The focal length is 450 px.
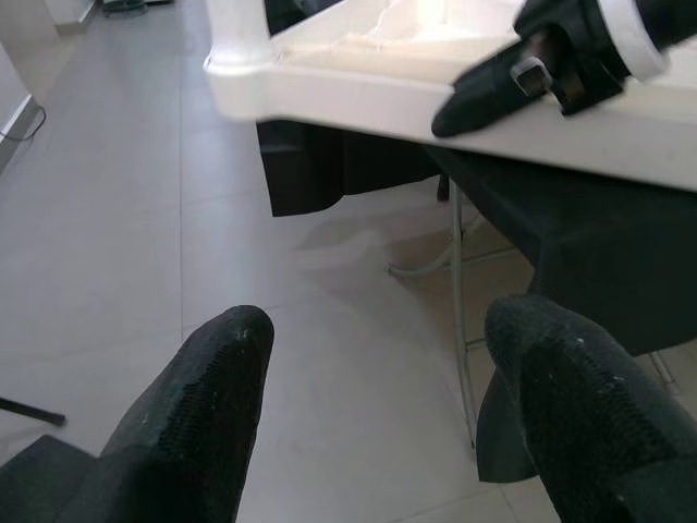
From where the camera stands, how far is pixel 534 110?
0.257m

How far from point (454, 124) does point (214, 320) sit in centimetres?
22.6

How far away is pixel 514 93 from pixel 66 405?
110.3 centimetres

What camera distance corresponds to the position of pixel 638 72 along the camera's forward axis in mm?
200

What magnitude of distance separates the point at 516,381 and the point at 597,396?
0.023m

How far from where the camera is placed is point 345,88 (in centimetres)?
31.4

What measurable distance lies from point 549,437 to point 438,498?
81.8 centimetres

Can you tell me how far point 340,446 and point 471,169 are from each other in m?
0.693

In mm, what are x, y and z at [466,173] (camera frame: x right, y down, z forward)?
(81, -64, 325)

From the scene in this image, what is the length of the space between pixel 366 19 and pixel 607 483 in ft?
1.581

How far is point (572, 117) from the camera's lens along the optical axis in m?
0.246

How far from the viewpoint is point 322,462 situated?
2.746 feet

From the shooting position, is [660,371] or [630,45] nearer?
[630,45]

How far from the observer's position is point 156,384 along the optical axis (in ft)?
0.228

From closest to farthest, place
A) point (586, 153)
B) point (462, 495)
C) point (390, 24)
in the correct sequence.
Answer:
1. point (586, 153)
2. point (390, 24)
3. point (462, 495)

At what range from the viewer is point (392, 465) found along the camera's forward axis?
0.823 m

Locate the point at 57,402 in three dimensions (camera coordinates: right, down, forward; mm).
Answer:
(-660, 314, 968)

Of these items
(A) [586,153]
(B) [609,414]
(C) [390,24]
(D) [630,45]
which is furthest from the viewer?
(C) [390,24]

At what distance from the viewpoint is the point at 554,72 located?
21.3 centimetres

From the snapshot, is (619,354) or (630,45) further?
(630,45)

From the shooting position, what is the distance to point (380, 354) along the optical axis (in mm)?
986

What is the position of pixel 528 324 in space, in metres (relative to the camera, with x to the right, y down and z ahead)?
(0.033, 0.012, 0.084)

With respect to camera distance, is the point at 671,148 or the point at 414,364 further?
the point at 414,364
